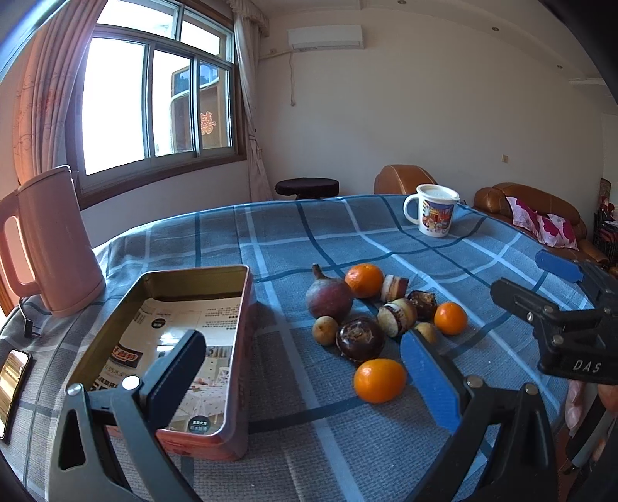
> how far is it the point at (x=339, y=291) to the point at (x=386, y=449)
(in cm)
Close to 15 cm.
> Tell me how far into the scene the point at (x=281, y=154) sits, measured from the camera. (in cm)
Estimated at 240 cm.
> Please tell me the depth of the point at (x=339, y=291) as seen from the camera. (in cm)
Roughly 23 cm.
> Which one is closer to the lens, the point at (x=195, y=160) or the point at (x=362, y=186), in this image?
Should be the point at (x=195, y=160).
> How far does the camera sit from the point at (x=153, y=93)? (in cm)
Maybe 99 cm.
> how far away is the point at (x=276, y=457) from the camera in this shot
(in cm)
It's 12 cm away.
